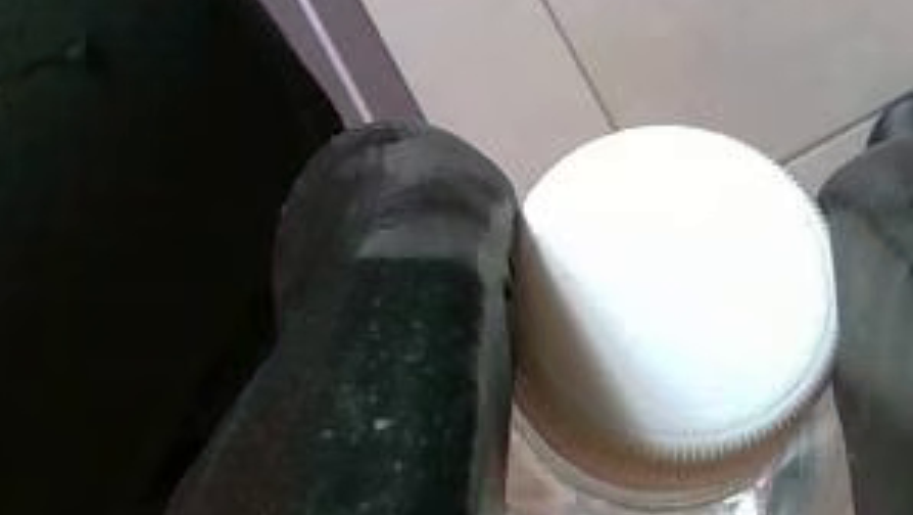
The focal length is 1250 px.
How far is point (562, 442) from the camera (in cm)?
9.2
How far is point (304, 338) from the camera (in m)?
0.069
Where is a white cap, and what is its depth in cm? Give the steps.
Location: (675, 311)
Endpoints: (675, 127), (675, 482)
Size in pixels = 482 - 127 = 355 px
Physical size ≈ 2.7 cm
Depth = focal length × physical size / size in pixels = 1250 × 2.7 / 355 = 9.5 cm
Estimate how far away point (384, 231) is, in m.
0.077
